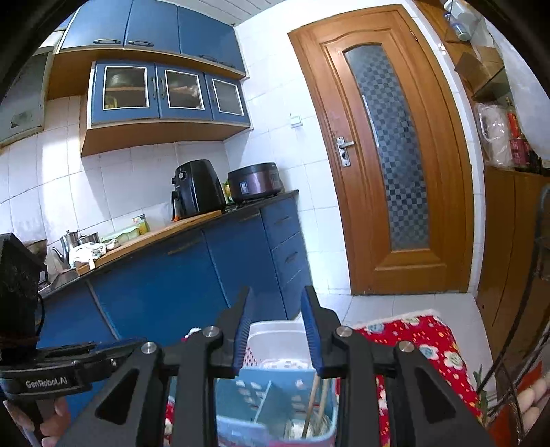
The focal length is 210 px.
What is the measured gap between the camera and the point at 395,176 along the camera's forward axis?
1.015 m

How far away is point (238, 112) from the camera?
1253mm

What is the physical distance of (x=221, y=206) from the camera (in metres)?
1.061

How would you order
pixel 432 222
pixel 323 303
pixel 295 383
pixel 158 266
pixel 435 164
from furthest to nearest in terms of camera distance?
pixel 323 303
pixel 432 222
pixel 435 164
pixel 158 266
pixel 295 383

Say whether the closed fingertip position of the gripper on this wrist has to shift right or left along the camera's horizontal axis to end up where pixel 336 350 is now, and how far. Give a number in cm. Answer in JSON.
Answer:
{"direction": "right", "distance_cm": 2.4}

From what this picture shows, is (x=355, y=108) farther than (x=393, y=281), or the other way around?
(x=393, y=281)

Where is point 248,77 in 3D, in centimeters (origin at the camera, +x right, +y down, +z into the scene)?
(-20.4, -120.0, 122.8)

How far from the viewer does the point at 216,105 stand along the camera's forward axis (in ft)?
3.529

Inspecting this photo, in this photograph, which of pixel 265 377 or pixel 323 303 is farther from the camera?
pixel 323 303

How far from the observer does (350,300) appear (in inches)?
53.11

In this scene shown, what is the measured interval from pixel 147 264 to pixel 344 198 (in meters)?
1.082

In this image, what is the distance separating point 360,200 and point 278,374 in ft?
3.799

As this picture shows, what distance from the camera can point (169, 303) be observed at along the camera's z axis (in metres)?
0.627

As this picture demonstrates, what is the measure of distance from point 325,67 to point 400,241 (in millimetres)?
1162

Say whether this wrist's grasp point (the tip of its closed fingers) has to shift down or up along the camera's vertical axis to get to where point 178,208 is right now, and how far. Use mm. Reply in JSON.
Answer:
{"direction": "up", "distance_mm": 186}

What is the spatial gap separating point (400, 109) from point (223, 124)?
3.476 feet

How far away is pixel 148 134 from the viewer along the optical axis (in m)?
0.872

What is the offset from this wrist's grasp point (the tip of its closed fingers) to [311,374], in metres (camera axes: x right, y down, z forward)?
(0.032, 0.088, 0.034)

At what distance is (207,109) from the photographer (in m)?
1.019

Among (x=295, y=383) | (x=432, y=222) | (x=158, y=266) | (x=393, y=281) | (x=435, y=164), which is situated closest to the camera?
(x=295, y=383)

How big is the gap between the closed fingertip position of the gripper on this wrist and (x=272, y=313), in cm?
104.6

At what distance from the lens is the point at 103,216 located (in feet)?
2.633

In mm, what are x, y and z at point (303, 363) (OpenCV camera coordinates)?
(48, 214, 317)

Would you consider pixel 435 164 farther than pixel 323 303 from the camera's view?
No

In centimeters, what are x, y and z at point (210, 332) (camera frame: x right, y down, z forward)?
(-2.6, 3.7, 7.6)

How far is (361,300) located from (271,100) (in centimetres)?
150.4

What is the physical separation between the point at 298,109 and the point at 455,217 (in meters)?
1.164
